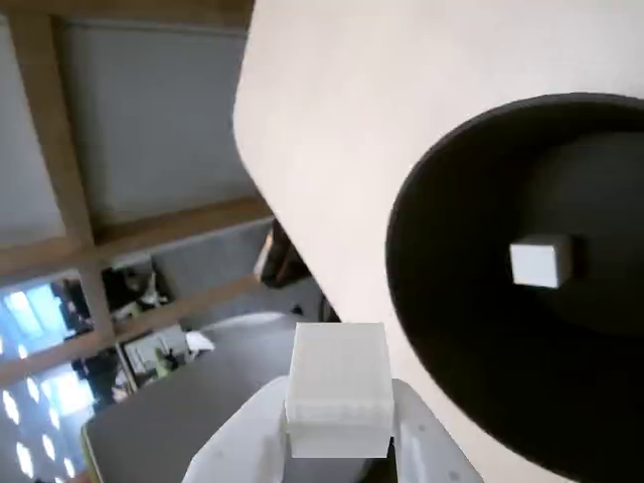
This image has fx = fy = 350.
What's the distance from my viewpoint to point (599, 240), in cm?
About 17.8 centimetres.
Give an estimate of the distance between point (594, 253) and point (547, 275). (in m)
About 0.027 metres.
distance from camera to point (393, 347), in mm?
About 310 millimetres.
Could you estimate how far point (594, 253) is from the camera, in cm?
About 18.1 centimetres.
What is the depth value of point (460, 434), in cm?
About 27.7 centimetres.
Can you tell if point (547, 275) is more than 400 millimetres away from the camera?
Nope.
